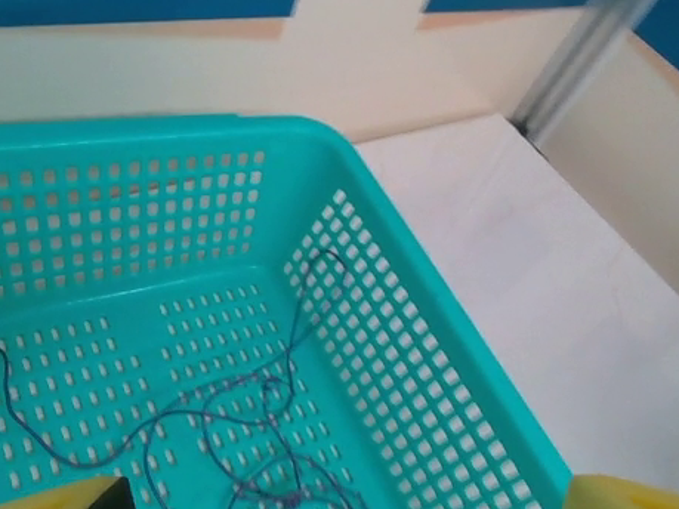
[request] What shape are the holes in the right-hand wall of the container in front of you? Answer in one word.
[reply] Square
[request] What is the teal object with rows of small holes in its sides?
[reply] A plastic basket
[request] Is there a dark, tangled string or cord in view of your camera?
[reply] Yes, there is.
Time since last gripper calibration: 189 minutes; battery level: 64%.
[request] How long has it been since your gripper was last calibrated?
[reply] My gripper was last calibrated 189 minutes ago.
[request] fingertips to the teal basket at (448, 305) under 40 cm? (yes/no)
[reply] Yes.
